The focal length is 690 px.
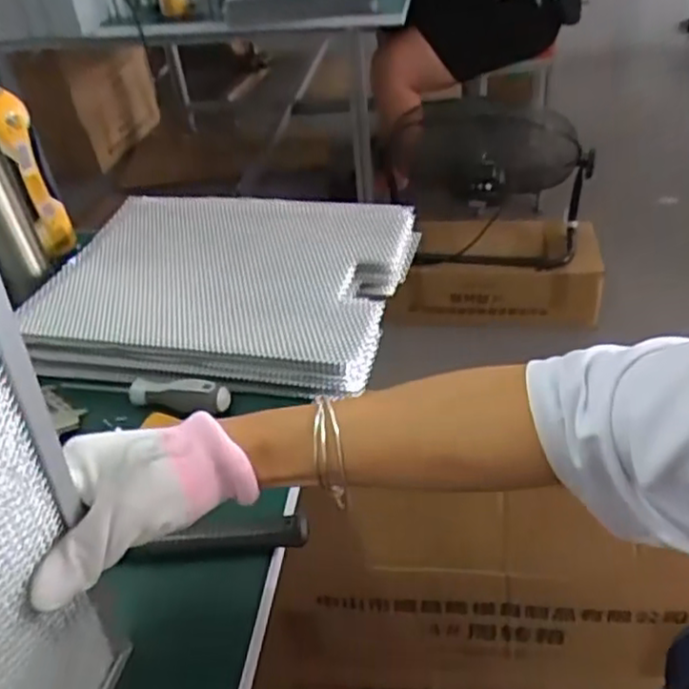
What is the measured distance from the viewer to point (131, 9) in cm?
163.9

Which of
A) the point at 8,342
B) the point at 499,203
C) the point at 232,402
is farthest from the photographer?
the point at 499,203

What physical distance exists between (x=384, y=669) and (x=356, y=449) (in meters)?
0.517

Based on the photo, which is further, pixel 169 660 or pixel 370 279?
pixel 370 279

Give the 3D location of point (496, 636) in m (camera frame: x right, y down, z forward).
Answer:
(0.158, 0.300, 0.710)

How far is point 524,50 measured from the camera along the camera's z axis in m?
2.071

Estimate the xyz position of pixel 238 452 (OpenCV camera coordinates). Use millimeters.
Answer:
(-55, 56, 364)

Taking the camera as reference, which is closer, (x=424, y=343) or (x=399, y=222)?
(x=399, y=222)

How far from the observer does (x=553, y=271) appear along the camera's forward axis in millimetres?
1689

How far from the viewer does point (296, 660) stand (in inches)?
30.91

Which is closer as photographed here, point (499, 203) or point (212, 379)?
point (212, 379)

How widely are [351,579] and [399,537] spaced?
3.13 inches

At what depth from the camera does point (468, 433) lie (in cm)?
37.4

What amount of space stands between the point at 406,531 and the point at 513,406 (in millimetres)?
281

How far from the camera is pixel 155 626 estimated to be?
459 mm

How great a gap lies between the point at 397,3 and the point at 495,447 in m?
1.424

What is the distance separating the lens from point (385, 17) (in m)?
1.493

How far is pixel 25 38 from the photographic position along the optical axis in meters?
1.719

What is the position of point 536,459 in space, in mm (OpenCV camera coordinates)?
(109, 65, 388)

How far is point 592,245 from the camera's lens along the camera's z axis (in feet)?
5.523

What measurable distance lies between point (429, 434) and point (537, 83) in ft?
6.537

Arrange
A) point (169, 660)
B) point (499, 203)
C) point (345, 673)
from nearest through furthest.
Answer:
point (169, 660), point (345, 673), point (499, 203)

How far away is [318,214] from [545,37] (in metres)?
1.691
